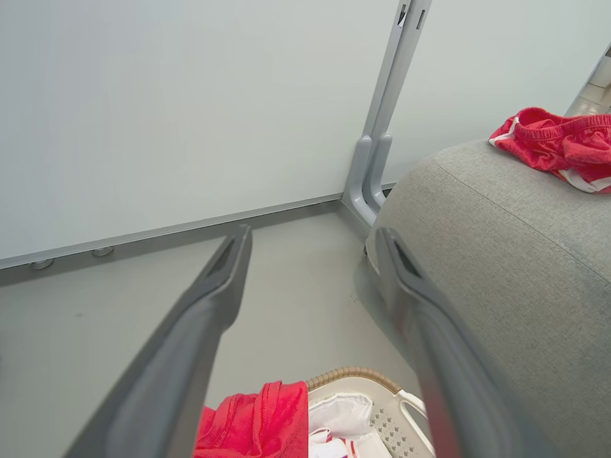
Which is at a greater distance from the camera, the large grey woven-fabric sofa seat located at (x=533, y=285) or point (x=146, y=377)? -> The large grey woven-fabric sofa seat located at (x=533, y=285).
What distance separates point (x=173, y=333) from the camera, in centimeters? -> ~7.0 centimetres.
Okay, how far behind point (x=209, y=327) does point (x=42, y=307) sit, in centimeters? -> ~45.5 centimetres.
